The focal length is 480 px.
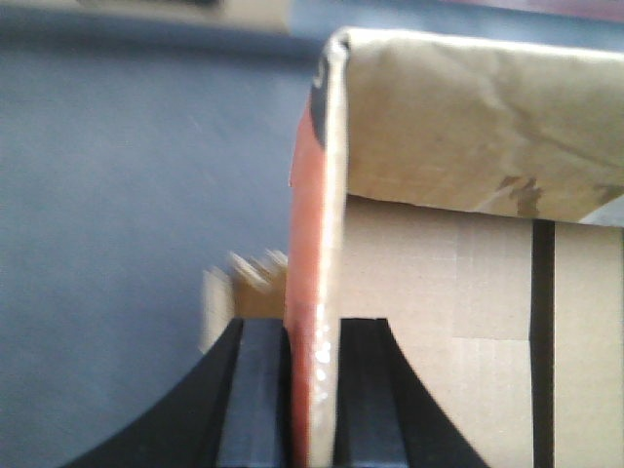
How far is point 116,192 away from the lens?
62.4 cm

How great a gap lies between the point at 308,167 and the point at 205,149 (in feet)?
1.941

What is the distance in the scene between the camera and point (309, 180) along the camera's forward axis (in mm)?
109

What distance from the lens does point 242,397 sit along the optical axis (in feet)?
0.273

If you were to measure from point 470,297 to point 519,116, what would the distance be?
118 mm

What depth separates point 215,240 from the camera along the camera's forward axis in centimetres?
59.9

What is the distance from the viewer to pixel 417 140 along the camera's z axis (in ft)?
0.506

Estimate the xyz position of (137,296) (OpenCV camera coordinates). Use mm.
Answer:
(-180, 94, 539)

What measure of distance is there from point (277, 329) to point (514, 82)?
0.290 ft

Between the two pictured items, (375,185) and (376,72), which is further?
(375,185)

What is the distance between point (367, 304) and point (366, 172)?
72mm

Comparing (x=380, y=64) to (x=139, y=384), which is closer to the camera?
(x=380, y=64)

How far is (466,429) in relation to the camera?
0.770ft

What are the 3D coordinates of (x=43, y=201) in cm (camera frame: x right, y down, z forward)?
(-30.5, -1.3, 58.1)

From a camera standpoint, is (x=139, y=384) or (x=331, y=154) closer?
(x=331, y=154)

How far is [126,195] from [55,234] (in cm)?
9.8

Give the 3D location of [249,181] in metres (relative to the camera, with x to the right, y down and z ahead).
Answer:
(-0.070, -0.042, 0.664)

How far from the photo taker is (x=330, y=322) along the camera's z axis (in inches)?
3.35

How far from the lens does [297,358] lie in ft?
0.290

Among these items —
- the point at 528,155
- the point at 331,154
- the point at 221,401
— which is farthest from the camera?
the point at 528,155

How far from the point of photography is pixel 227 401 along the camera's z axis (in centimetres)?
8.1

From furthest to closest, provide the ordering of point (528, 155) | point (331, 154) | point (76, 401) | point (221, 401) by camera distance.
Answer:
point (76, 401) > point (528, 155) > point (331, 154) > point (221, 401)

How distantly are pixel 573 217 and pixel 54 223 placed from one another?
0.538m
